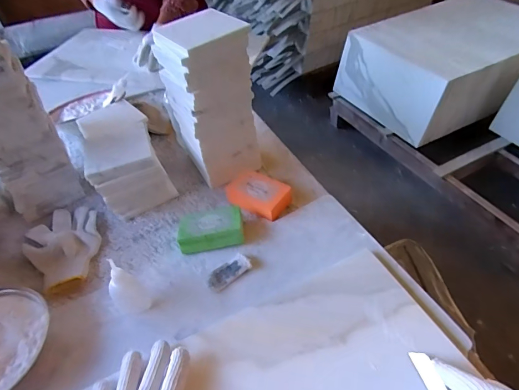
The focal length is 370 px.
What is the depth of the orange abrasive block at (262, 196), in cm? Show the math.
Edge pixels: (230, 182), (288, 206)
True size ≈ 10.0 cm
Apparent size = √((288 - 230)² + (206 - 182)²) = 63 px
Distance from the camera = focal length · true size / apparent size = 370 · 10.0 / 63 = 58.7 cm
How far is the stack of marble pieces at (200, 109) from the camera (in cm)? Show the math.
Edge pixels: (193, 14), (232, 179)
True size ≈ 27.3 cm
Apparent size = √((232 - 193)² + (179 - 14)²) = 170 px
Distance from the camera = focal length · true size / apparent size = 370 · 27.3 / 170 = 59.4 cm
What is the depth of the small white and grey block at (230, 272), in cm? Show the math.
Edge pixels: (209, 287), (249, 258)
True size ≈ 6.8 cm
Apparent size = √((249 - 209)² + (287 - 258)²) = 49 px
Distance from the camera = focal length · true size / apparent size = 370 · 6.8 / 49 = 51.3 cm
